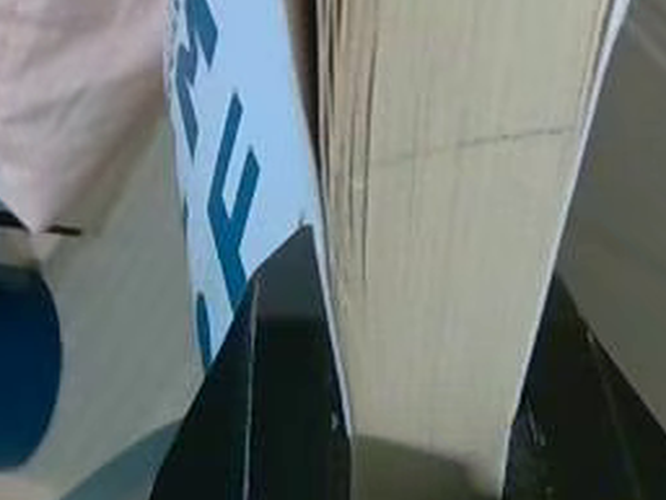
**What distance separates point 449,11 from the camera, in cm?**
6.4 cm.

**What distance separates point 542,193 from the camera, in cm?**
6.8 cm.

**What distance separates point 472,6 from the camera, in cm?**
6.4 cm.

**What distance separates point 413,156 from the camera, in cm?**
6.7 cm.

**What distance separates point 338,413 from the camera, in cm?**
7.4 cm.

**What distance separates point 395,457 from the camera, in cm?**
7.5 cm.

